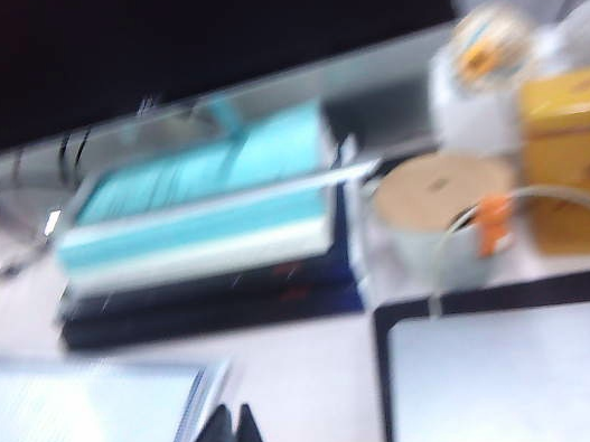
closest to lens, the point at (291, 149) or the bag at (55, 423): the bag at (55, 423)
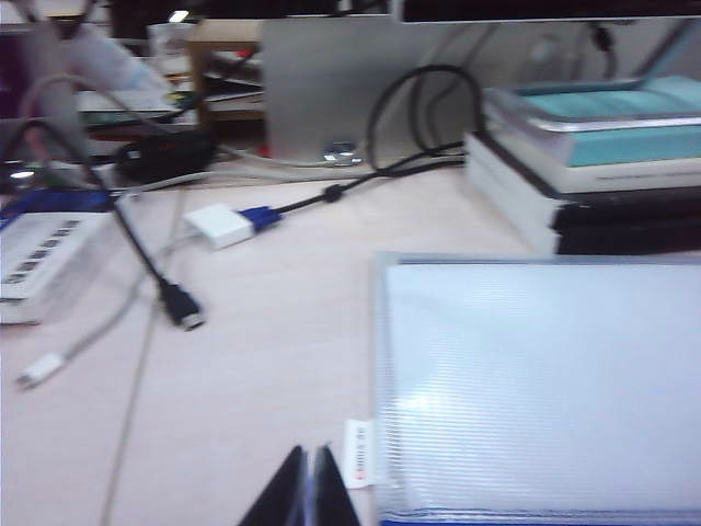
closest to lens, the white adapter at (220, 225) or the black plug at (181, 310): the black plug
